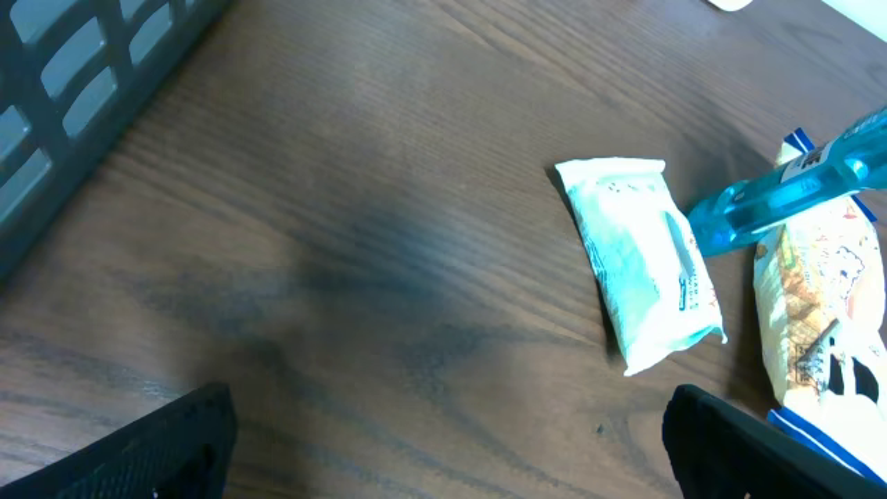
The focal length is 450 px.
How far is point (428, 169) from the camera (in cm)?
24.2
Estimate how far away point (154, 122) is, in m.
0.193
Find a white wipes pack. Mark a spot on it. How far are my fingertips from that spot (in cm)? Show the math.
Where the fingertips would meet: at (441, 409), depth ≈ 9.5 cm
White wipes pack: at (642, 248), depth ≈ 23.7 cm
Forward = object depth - fingertip depth = 23.7 - 9.5 = 14.2 cm
Right of the fingertips ≈ 10.5 cm
Down from the fingertips ≈ -3.5 cm
Distance = sqrt(forward^2 + right^2 + down^2) = sqrt(14.2^2 + 10.5^2 + (-3.5)^2) = 18.0 cm
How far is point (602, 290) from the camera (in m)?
0.251
